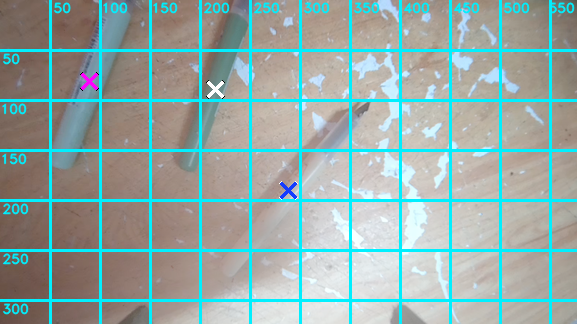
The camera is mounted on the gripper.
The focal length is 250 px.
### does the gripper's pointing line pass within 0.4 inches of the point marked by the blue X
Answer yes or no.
no

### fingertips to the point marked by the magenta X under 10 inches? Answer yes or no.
yes

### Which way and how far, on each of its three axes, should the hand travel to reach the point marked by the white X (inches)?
left 1.1 inches, then up 2.7 inches, then forward 2.9 inches

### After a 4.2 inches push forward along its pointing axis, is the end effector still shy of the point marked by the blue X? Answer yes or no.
no

